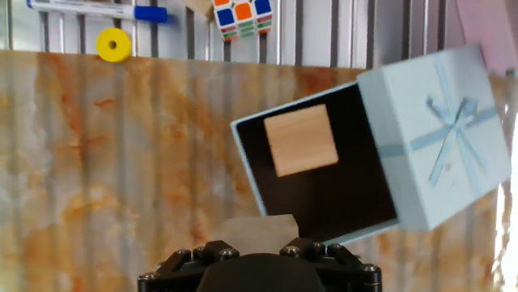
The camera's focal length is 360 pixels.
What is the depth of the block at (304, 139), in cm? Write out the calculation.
Real span ≈ 6.0 cm
Endpoints: (271, 148), (331, 133)
Apparent span = sqrt((331 - 271)^2 + (148 - 133)^2) = 62 px
Depth = focal length * real span / apparent span = 360 * 6.0 / 62 = 34.8 cm
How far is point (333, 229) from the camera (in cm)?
36.0
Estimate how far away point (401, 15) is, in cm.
40.7
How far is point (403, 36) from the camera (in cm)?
40.8
